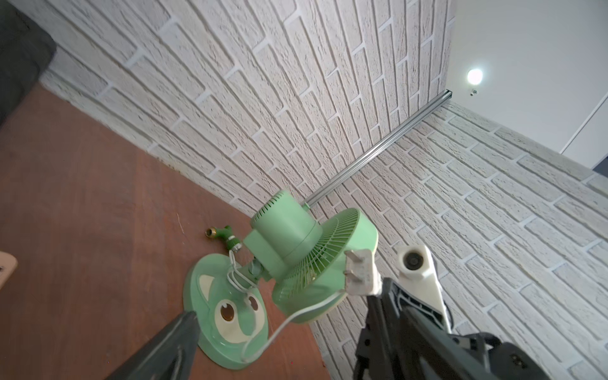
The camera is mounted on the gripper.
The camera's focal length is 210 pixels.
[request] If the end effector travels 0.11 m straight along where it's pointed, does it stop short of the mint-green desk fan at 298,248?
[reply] yes
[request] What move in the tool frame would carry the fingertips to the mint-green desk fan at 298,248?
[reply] Using the gripper's own axes, the move from the fingertips to the mint-green desk fan at 298,248 is 0.002 m to the left, 0.149 m down and 0.217 m forward.
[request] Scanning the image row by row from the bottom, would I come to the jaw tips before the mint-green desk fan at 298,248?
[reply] Yes.
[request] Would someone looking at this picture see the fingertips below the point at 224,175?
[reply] Yes.
